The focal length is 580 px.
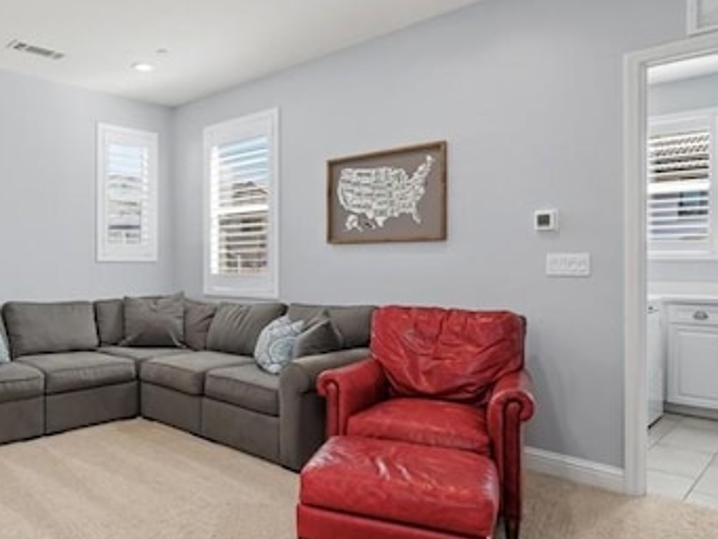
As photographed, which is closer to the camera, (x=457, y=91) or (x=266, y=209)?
(x=457, y=91)

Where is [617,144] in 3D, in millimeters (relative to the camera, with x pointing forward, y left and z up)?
(3307, -1330, 658)

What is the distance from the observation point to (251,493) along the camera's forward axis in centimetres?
299

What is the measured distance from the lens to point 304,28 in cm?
402

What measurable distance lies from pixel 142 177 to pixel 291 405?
10.8ft

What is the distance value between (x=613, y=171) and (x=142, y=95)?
414 centimetres

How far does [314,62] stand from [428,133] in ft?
4.17

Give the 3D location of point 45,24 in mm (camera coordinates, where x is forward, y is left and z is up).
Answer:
(3649, 2116, 1654)

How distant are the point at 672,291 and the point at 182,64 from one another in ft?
14.9

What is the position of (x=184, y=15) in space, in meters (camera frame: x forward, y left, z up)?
(3.67, 1.15, 1.66)

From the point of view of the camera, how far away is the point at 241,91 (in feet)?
17.0

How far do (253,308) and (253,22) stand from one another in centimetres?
211

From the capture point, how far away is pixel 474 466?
2.29 m

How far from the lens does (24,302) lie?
4466 mm

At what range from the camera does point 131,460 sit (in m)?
3.37

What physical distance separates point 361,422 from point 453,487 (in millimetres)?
761

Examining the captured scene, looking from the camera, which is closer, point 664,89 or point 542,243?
point 542,243

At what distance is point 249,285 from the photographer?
16.8 ft

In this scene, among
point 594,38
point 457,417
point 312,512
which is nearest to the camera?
point 312,512

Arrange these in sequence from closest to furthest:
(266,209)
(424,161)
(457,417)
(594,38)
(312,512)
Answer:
(312,512)
(457,417)
(594,38)
(424,161)
(266,209)

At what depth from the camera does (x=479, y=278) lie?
3788 mm

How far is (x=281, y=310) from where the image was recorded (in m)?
4.51

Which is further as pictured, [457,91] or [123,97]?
[123,97]
